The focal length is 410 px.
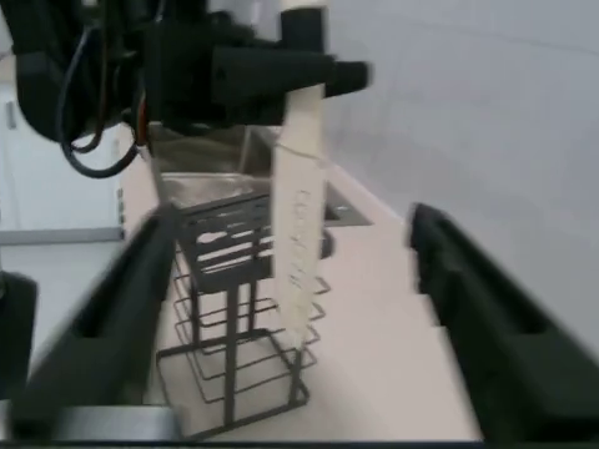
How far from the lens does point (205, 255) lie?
32.8 cm

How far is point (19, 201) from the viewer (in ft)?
4.85

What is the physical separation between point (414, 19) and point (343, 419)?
2.631ft

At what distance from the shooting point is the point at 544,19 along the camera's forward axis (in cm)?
61.7

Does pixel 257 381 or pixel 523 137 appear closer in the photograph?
pixel 257 381

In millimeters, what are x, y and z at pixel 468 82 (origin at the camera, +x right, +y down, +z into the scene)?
(305, -257, 758)

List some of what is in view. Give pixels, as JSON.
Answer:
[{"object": "rack", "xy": [233, 311]}]

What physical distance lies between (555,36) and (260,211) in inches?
20.80

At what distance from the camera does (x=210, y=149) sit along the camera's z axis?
3.965 feet

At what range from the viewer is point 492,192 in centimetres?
72.5

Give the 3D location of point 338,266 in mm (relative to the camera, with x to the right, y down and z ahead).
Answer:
(63, 70, 682)

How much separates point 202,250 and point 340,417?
25.3 cm

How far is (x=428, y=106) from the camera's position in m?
0.86

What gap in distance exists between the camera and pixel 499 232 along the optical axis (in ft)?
2.35

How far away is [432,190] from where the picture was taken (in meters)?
0.86

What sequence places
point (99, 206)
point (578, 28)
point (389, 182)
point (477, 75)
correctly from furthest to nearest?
point (99, 206), point (389, 182), point (477, 75), point (578, 28)

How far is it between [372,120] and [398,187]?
0.673ft

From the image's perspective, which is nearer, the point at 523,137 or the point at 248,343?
the point at 248,343
